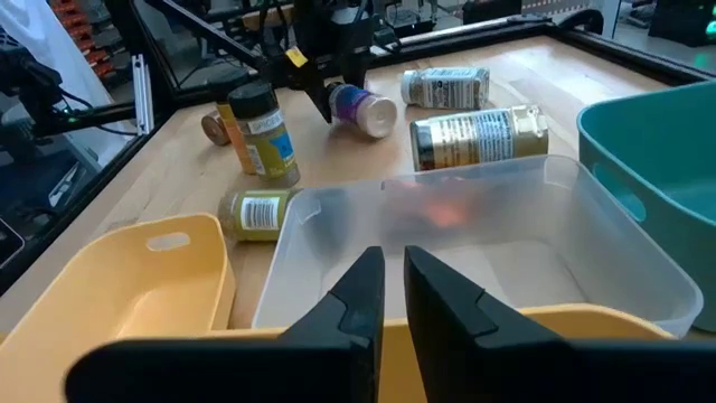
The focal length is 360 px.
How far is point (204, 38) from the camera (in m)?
0.750
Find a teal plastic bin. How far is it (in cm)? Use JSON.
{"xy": [647, 133], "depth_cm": 28.5}
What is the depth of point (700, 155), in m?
0.289
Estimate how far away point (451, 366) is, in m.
0.069
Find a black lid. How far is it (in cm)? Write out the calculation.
Pixel: (252, 99)
Edge pixels: (232, 108), (272, 91)
Apparent size = √((272 - 232)² + (108 - 91)²) = 43 px
Actual size ≈ 4.4 cm
Distance from the camera = focal length · actual size / apparent size = 360 · 4.4 / 43 = 36.8 cm
